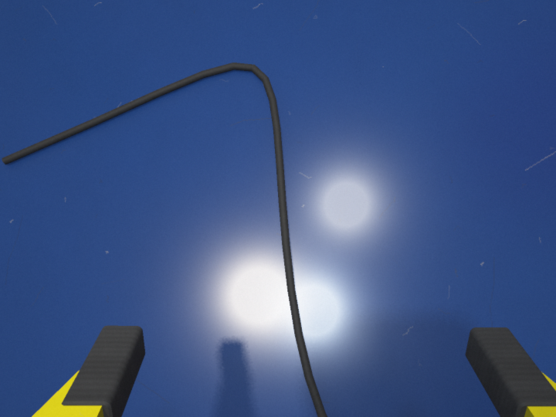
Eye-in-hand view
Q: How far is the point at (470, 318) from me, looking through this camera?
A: 217 millimeters
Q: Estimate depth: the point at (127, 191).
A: 245 millimeters
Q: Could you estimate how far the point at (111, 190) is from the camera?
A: 246 millimeters
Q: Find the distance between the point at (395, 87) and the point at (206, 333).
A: 161 millimeters
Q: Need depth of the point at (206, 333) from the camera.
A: 224 millimeters
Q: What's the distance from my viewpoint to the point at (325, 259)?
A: 229 millimeters
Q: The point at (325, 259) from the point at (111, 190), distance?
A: 118 millimeters
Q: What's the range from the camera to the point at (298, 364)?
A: 218 millimeters
